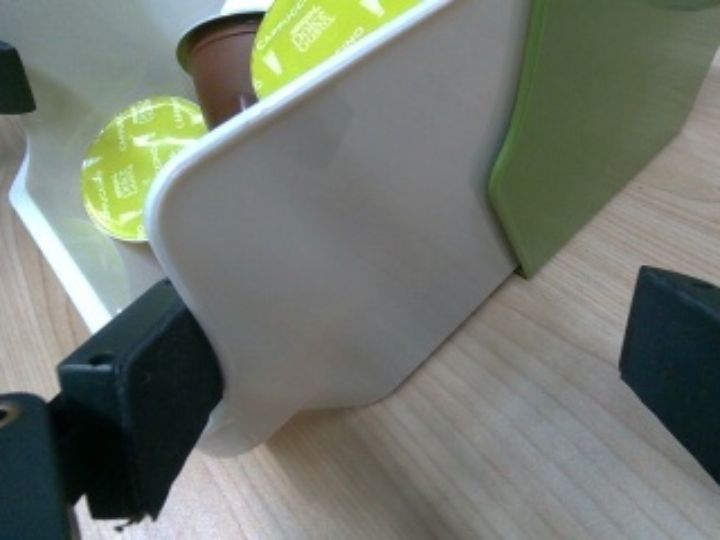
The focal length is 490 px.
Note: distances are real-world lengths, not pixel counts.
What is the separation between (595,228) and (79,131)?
0.193 m

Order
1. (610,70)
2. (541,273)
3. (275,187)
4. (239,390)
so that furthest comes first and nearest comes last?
1. (541,273)
2. (610,70)
3. (239,390)
4. (275,187)

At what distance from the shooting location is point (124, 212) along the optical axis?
155 millimetres

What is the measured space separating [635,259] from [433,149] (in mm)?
127

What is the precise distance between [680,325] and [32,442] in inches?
3.69

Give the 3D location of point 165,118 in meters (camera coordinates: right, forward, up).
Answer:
(-0.065, 0.167, 0.051)

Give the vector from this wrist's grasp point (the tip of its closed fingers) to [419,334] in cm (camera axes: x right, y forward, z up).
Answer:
(0.5, 3.3, -1.3)

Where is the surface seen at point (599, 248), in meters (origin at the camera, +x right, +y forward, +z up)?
(0.092, 0.184, 0.008)

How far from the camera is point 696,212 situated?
0.188 metres

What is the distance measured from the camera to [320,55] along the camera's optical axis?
9.8cm

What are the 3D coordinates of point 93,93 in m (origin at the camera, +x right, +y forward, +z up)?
(-0.090, 0.167, 0.060)

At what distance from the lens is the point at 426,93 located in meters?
0.081

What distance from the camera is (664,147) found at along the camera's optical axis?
214 mm

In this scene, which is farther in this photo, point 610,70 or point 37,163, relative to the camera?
point 37,163

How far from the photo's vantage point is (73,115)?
0.167m

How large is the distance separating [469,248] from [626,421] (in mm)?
72

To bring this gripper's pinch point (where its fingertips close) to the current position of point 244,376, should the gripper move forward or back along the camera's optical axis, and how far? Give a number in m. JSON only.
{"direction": "back", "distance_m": 0.020}

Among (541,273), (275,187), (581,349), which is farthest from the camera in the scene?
(541,273)

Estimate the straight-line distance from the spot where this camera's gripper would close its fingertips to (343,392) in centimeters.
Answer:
3.8

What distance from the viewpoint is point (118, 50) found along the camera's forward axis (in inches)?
6.45

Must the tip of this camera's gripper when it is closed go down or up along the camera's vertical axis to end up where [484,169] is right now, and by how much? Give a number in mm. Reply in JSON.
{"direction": "up", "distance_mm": 31}

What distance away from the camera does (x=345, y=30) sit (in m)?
0.098

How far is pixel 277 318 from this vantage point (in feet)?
0.291

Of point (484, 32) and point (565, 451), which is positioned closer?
point (484, 32)

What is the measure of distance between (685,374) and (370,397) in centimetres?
9.2

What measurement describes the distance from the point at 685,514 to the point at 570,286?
0.254ft

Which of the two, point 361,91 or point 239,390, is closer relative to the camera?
point 361,91
